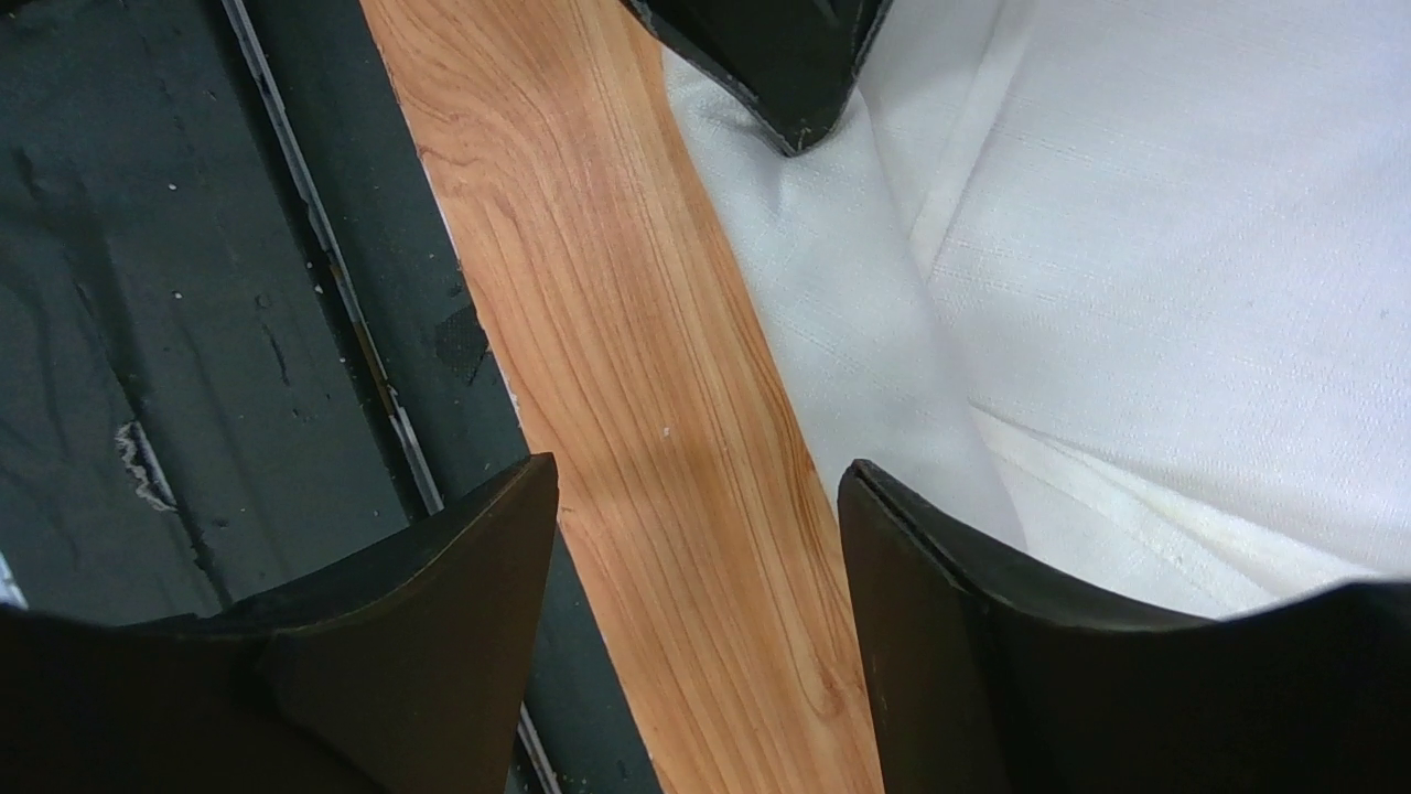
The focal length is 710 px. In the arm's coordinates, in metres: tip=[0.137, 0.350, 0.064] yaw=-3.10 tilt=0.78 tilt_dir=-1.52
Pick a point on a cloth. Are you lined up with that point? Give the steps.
Cloth: pixel (1075, 257)
Where the gripper would land if lowered vertically: (698, 438)
Gap right in the image ≈ 0.101 m
Gap up in the image ≈ 0.049 m
Image right, in the arm's axes = (cos(yaw), sin(yaw)) = (cos(-3.10), sin(-3.10)) = (-0.999, -0.042)
Image up, in the arm's axes = (-sin(yaw), cos(yaw)) = (0.042, -0.999)
Move = gap right × image right + gap up × image up = 0.101 × (-0.999, -0.042) + 0.049 × (0.042, -0.999) = (-0.099, -0.053) m
New position = tip + move = (0.137, 0.350) + (-0.099, -0.053) = (0.038, 0.297) m
Distance to move = √((-0.099)² + (-0.053)²) = 0.112 m
Lined up (within 0.02 m)? 0.112 ≥ 0.02, so no
